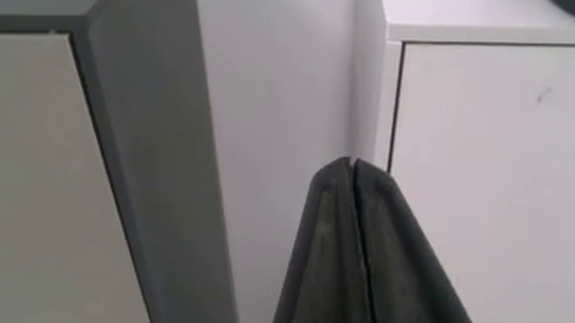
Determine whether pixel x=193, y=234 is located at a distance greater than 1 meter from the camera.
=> No
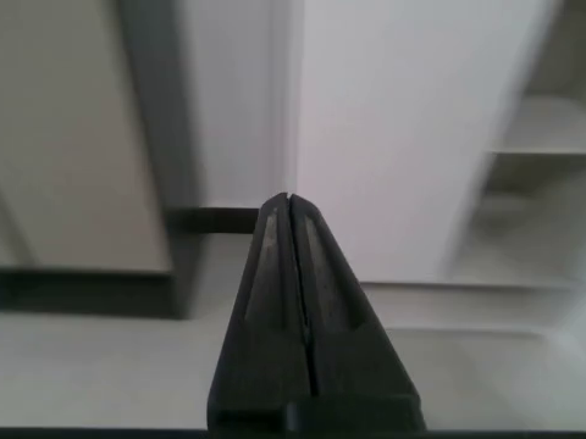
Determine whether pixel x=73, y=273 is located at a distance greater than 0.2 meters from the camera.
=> Yes
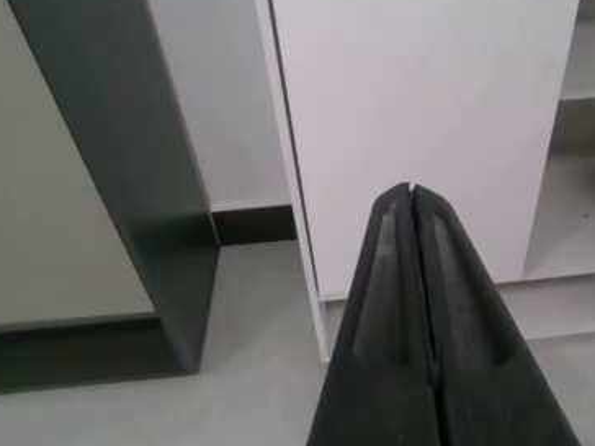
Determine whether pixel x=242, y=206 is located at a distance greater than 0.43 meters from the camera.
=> Yes
